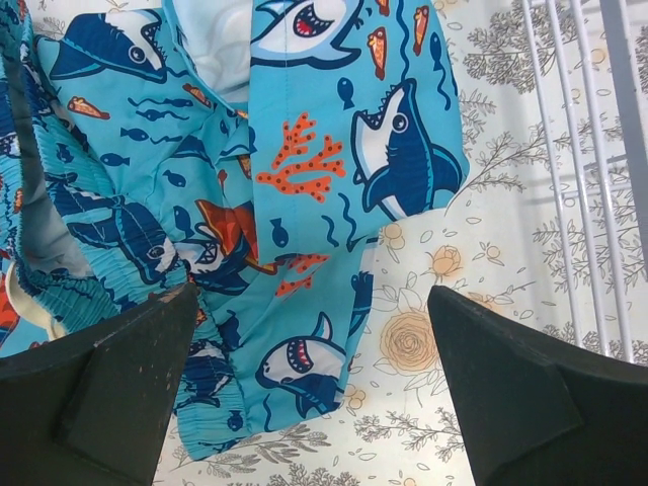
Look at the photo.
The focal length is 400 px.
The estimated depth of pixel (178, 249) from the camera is 21 centimetres.
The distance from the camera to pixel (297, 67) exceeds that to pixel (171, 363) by 8 centimetres.
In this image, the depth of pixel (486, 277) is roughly 25 centimetres.
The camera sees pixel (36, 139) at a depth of 21 centimetres.
